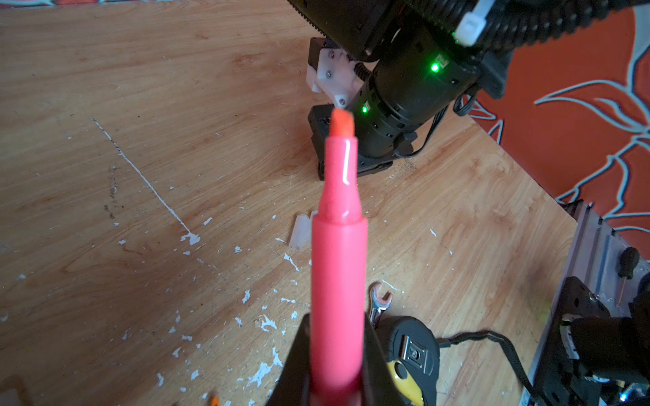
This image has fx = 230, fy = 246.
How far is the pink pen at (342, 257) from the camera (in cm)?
6.0
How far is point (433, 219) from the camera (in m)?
0.333
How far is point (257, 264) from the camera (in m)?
0.238
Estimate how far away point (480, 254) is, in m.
0.330
